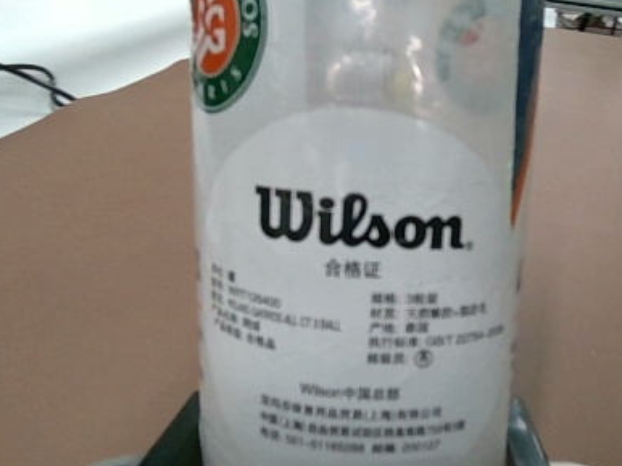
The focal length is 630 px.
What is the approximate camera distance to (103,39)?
95.0cm

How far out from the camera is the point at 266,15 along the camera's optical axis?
0.303 ft

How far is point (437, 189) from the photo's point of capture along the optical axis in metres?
0.094

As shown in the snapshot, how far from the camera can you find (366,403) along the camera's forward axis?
0.102m

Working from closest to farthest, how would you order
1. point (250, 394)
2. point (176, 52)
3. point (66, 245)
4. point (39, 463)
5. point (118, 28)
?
point (250, 394) → point (39, 463) → point (66, 245) → point (176, 52) → point (118, 28)

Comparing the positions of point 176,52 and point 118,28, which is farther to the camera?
point 118,28

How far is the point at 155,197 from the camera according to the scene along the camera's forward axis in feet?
1.691

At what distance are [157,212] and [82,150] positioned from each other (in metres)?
0.138

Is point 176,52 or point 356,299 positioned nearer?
point 356,299

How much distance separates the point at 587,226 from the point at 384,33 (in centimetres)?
45.3

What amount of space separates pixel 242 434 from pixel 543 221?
0.432 metres

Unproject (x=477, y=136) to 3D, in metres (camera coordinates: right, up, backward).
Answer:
(0.026, 0.015, -0.095)

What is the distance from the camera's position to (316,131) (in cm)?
9.3

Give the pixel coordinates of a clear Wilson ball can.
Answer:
(360, 173)

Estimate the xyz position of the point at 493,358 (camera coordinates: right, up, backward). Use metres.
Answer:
(0.032, -0.022, -0.107)

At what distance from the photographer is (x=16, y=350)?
14.29 inches

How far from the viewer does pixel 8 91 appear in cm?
74.4
